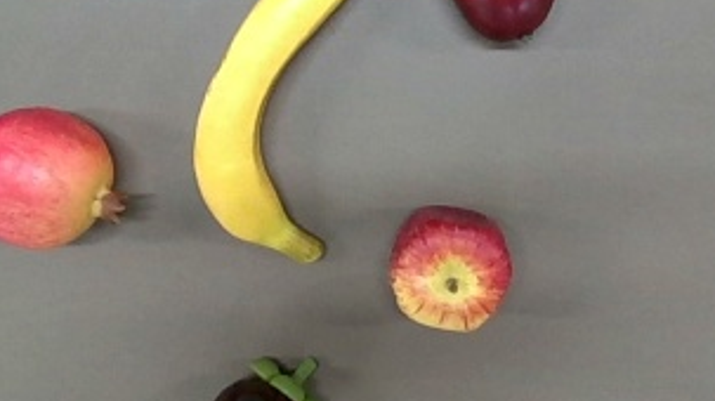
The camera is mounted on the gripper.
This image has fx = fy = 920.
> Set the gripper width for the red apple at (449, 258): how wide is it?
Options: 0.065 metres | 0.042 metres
0.065 metres
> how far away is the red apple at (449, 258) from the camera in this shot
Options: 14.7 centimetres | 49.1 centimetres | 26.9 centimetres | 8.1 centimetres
49.1 centimetres
